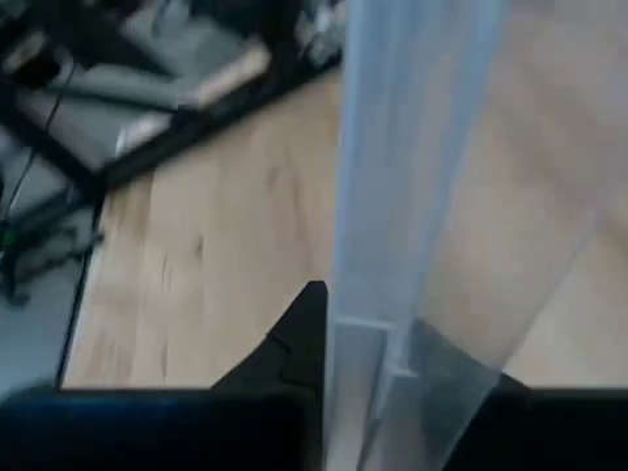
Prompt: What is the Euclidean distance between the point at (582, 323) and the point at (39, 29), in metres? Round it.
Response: approx. 0.37 metres

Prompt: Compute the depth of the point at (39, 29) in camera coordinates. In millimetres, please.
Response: approx. 241 millimetres

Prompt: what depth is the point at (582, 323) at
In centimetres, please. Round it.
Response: approx. 27 centimetres

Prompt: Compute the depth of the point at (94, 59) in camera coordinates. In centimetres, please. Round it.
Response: approx. 26 centimetres

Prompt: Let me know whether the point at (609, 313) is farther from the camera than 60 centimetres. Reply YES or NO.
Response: NO

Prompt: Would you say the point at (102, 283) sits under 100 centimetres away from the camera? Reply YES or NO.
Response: YES

